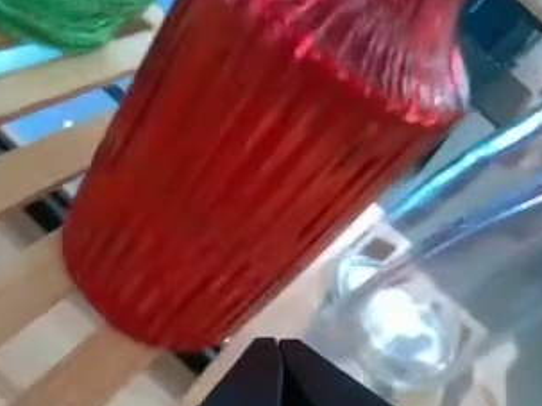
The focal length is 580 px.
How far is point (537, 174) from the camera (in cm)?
15.3
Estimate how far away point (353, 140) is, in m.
0.101
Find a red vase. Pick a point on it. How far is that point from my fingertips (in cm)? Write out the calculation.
Where the fingertips would meet: at (287, 362), depth ≈ 10.9 cm
Red vase: at (297, 99), depth ≈ 9.7 cm
Ahead = object depth - fingertip depth = 9.7 - 10.9 = -1.2 cm
Right of the fingertips ≈ 0.1 cm
Down from the fingertips ≈ -4.6 cm
Total distance = √(ahead² + right² + down²) = √((-1.2)² + 0.1² + (-4.6)²) = 4.8 cm
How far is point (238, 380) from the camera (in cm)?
8.4
